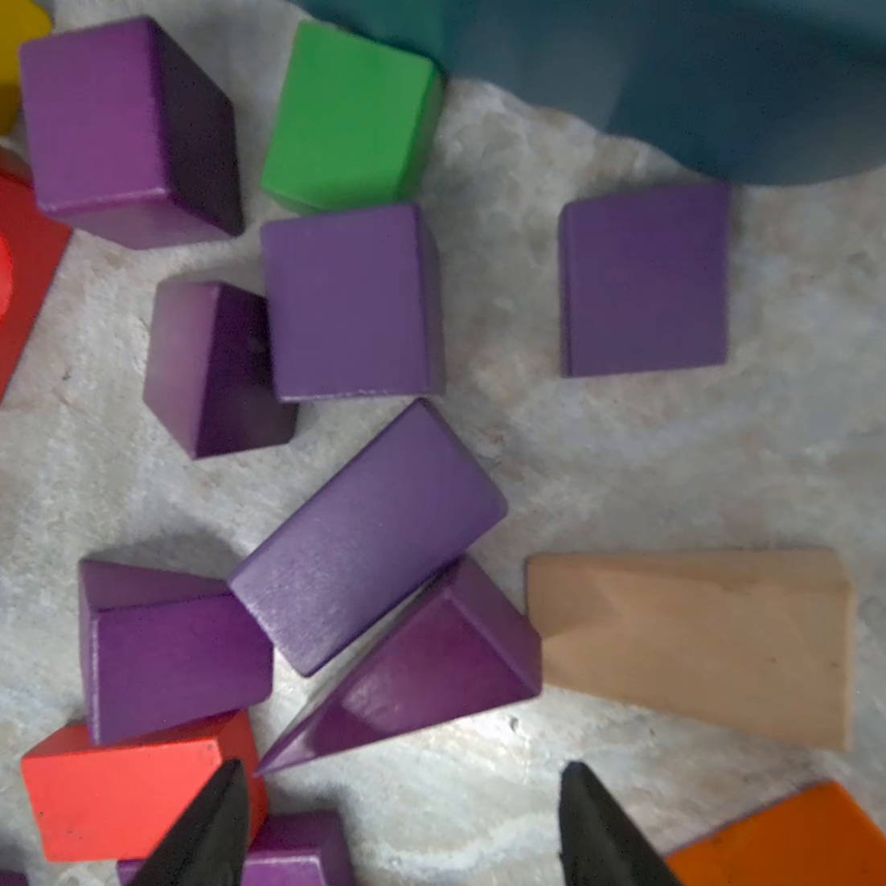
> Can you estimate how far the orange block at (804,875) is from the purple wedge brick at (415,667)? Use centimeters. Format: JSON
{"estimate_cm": 8.7}
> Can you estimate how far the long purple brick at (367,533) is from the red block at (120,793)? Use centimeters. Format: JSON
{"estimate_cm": 9.4}
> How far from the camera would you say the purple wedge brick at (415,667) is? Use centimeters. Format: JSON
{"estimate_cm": 11.2}
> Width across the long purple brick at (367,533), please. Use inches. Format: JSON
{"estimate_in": 1.1}
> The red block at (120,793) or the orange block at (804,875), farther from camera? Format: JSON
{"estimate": "red block"}
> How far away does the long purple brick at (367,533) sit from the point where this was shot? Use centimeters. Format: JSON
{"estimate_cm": 11.5}
